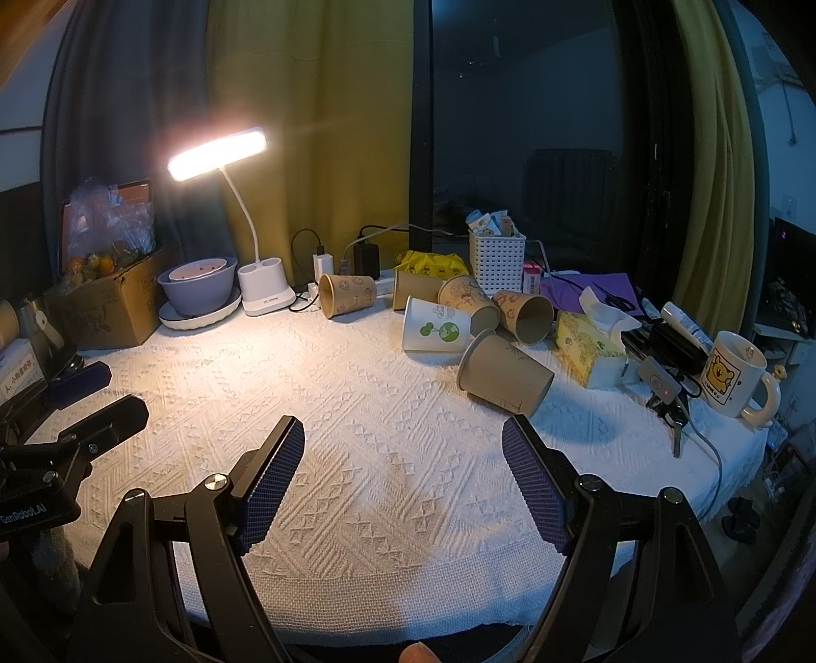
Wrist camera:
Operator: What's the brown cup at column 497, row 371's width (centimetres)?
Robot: approx. 5.8 centimetres
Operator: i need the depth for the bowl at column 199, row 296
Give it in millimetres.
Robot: approx. 450 millimetres
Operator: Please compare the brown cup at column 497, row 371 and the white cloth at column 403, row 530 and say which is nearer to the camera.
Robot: the white cloth
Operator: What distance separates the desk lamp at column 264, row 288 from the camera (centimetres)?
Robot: approx. 54.4 centimetres
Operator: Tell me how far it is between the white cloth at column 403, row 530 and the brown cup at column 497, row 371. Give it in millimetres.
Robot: approx. 166 millimetres
